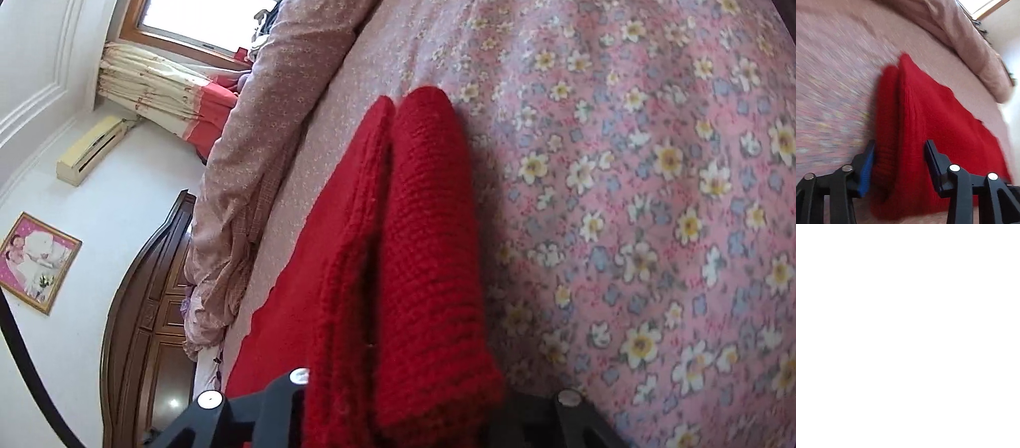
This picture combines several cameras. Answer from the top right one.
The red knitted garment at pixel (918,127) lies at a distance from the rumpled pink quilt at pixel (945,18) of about 17.0 inches.
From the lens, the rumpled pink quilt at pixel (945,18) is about 14.3 inches away.
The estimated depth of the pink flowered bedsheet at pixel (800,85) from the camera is 4.1 inches.
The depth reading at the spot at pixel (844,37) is 7.0 inches.
